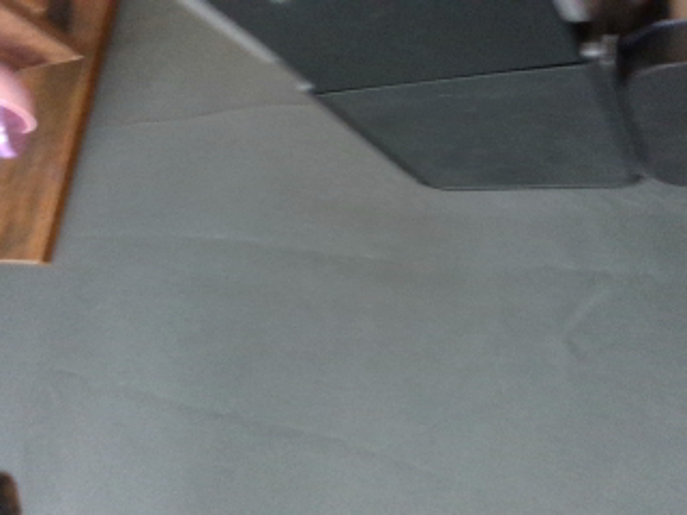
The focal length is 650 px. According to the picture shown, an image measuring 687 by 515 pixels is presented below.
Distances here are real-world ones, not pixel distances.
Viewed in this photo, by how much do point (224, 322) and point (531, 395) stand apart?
264 mm

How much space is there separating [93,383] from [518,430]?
1.310ft

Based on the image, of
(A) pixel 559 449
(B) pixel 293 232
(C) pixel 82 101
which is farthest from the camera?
(C) pixel 82 101

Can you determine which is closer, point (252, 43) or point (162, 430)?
point (252, 43)

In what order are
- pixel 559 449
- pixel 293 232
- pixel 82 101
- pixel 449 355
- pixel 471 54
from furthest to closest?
pixel 82 101
pixel 293 232
pixel 449 355
pixel 559 449
pixel 471 54

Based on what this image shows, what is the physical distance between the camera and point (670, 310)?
38.9 centimetres

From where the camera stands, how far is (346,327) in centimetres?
49.7

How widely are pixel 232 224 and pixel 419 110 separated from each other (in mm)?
334

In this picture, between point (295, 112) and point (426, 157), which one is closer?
point (426, 157)

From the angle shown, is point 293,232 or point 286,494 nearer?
point 286,494

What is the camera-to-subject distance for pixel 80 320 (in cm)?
64.7

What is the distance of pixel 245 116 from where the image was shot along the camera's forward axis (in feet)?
2.002

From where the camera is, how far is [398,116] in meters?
0.287

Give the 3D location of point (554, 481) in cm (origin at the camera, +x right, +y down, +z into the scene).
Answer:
(12.0, 13.5, 39.5)

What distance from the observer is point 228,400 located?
53.1 centimetres

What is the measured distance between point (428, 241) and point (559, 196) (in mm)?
97

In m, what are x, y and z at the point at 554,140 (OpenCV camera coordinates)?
(0.087, -0.050, 0.287)

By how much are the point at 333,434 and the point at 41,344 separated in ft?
1.171

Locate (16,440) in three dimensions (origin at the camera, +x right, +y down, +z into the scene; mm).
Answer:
(-330, 180, 645)

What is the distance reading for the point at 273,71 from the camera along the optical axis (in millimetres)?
607

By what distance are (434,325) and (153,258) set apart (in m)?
0.297

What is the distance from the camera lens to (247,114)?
609 mm

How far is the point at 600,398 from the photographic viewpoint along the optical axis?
39.5 centimetres
